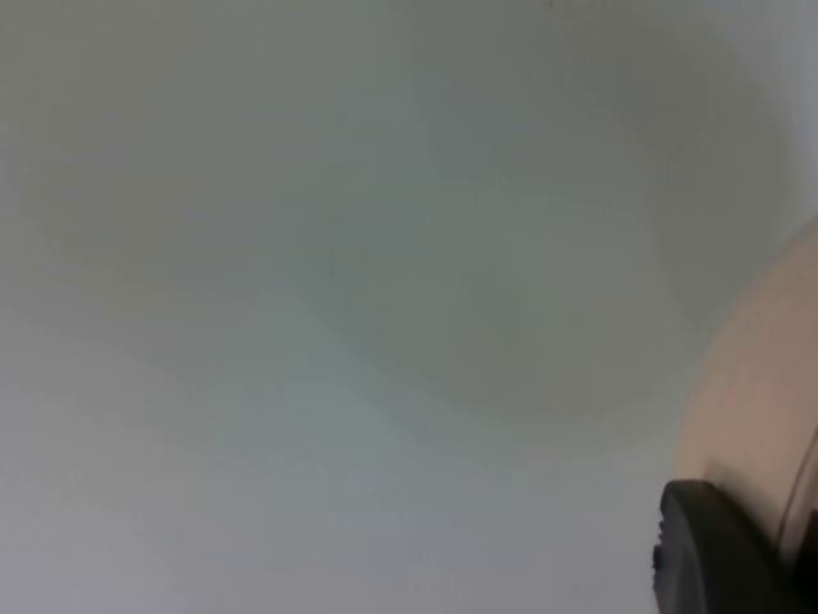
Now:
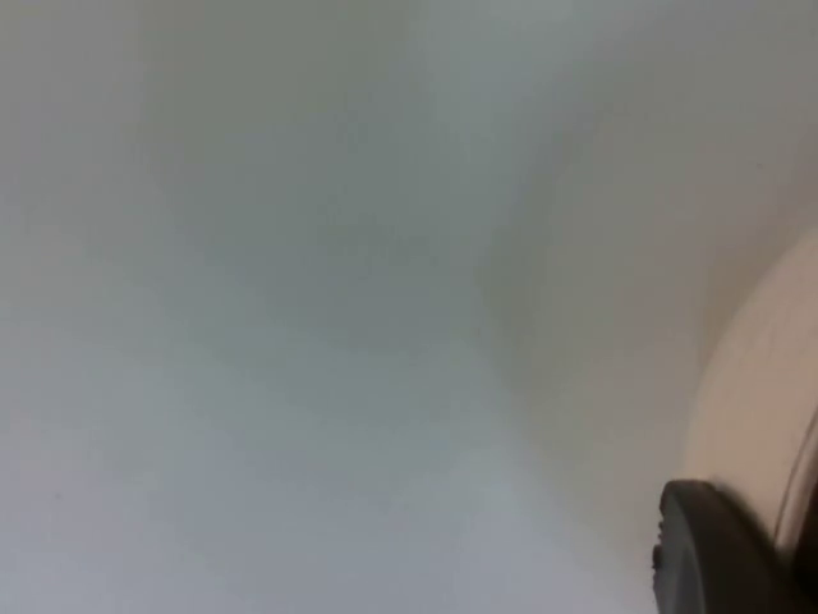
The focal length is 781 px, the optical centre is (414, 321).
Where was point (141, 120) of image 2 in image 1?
out of view
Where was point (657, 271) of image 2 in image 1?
out of view
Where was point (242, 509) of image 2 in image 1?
out of view
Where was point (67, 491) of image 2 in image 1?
out of view
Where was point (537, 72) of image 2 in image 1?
out of view
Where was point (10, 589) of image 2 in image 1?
out of view
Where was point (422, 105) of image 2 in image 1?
out of view
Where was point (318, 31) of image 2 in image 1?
out of view
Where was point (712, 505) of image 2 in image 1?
on the gripper
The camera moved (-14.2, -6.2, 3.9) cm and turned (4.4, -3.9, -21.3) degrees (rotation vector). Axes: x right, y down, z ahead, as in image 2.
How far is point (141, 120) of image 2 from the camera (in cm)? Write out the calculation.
Match in image 1: out of view, so can't triangulate
Estimated depth ~ 16.5 cm
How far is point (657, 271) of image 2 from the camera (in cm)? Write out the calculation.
Match in image 1: out of view, so can't triangulate
Estimated depth ~ 17.2 cm
